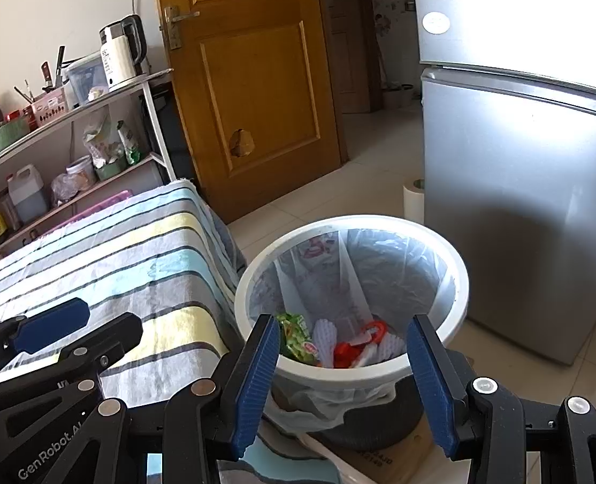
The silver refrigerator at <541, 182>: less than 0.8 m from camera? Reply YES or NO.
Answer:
YES
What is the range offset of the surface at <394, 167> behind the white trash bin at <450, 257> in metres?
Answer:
Around 1.37 m, I think.
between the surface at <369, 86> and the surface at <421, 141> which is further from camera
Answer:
My answer is the surface at <369, 86>.
